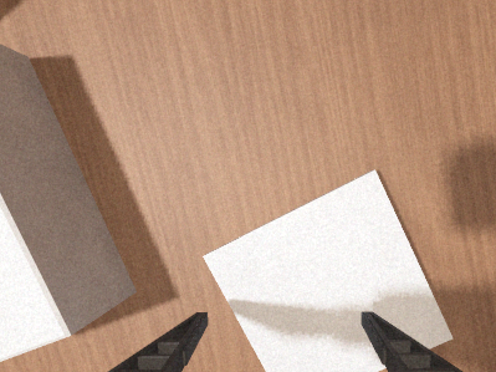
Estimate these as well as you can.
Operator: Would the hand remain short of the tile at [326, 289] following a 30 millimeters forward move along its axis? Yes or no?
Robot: No
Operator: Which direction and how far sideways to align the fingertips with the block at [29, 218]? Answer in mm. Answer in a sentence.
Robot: The lateral move that lines the hand up with the block at [29, 218] is 86 millimeters to the left.
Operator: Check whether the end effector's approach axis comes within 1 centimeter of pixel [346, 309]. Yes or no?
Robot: No
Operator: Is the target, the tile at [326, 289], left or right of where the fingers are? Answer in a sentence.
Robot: Measured against the claw, the tile at [326, 289] lies right.
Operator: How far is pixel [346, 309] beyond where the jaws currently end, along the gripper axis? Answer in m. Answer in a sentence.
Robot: The along-axis distance from the fingertips to pixel [346, 309] works out to 0.016 meters.
